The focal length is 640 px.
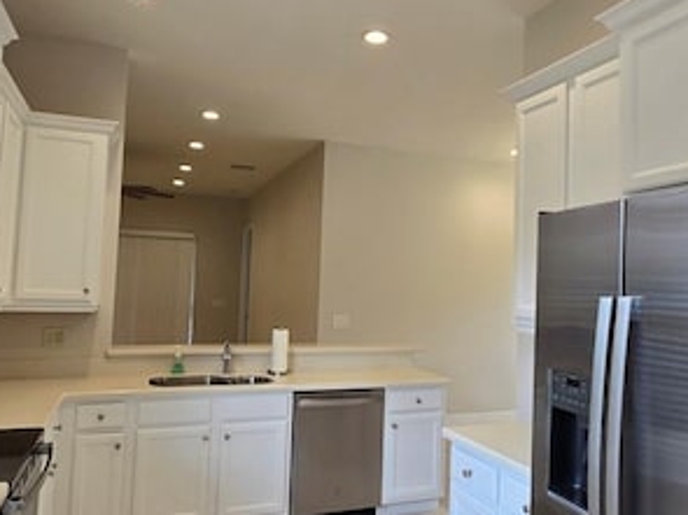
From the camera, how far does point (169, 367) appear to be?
4.06m

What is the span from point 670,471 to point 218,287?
316 inches

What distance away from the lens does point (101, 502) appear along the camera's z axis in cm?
332

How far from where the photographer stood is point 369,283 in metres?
6.01

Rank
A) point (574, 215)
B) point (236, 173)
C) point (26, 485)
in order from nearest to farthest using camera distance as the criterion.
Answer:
point (574, 215)
point (26, 485)
point (236, 173)

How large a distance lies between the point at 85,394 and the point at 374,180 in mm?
3504

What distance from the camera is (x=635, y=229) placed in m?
1.35

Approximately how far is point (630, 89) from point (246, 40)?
242 centimetres

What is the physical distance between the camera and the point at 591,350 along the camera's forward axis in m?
1.45

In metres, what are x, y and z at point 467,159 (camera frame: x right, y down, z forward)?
(1.28, -0.99, 6.43)

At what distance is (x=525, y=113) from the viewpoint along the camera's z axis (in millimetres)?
2640

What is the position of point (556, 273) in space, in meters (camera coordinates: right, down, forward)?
(0.55, 0.04, 1.61)

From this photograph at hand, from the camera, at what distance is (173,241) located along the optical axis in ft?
28.7

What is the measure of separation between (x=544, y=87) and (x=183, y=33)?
2.09 meters

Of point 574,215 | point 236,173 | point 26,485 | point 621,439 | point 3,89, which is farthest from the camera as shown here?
point 236,173

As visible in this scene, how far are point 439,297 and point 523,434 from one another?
12.7ft

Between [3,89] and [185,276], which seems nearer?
[3,89]

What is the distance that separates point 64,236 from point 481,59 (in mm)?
2553

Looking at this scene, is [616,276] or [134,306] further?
[134,306]

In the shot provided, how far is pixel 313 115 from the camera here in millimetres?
5103

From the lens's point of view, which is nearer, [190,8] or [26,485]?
[26,485]

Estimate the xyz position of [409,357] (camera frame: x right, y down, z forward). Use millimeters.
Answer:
(474, 706, 4478)

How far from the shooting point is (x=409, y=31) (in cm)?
344
